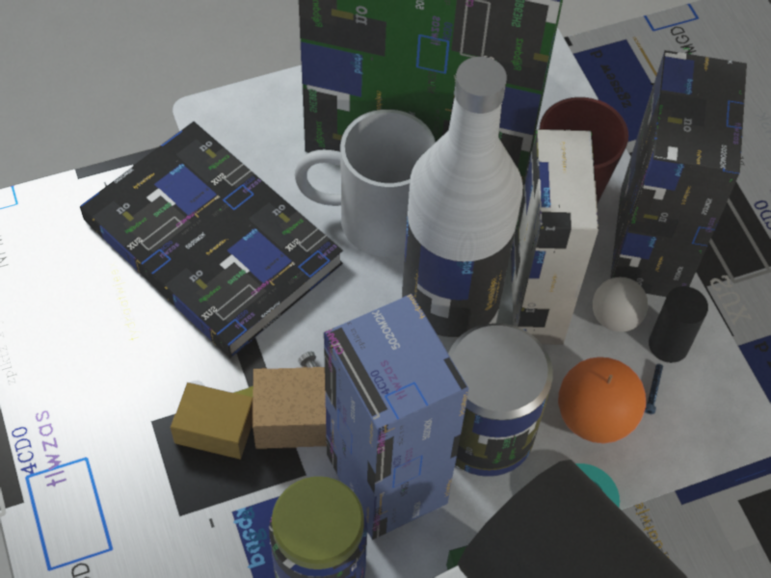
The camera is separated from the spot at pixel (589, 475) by 0.980 m.
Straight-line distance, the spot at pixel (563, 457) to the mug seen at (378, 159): 0.283 m.
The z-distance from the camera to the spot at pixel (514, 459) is 0.976 m.
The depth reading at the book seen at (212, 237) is 1.072 m.
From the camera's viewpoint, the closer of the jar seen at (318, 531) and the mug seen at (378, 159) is the jar.
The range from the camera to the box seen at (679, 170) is 0.934 m.
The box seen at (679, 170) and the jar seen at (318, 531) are 0.351 m apart.
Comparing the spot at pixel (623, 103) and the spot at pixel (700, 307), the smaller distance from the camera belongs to the spot at pixel (700, 307).
